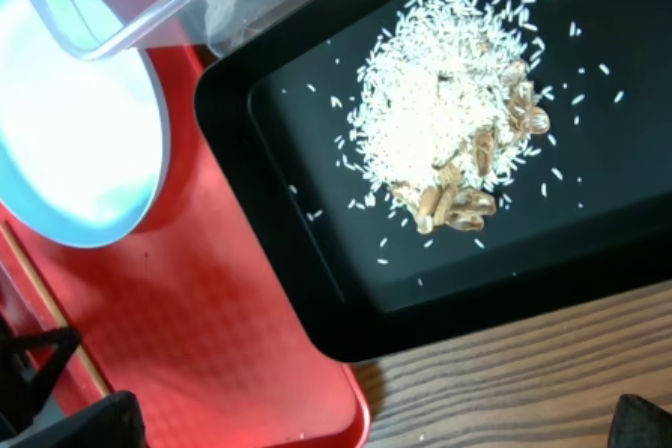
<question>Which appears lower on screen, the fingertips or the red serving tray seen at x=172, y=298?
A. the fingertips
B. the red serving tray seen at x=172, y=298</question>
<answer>A</answer>
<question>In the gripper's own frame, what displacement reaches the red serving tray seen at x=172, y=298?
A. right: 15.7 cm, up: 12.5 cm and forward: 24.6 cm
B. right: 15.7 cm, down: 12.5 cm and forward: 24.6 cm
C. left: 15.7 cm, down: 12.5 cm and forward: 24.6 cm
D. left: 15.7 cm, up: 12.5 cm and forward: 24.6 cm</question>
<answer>C</answer>
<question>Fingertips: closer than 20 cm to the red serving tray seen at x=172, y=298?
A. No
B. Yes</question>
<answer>A</answer>
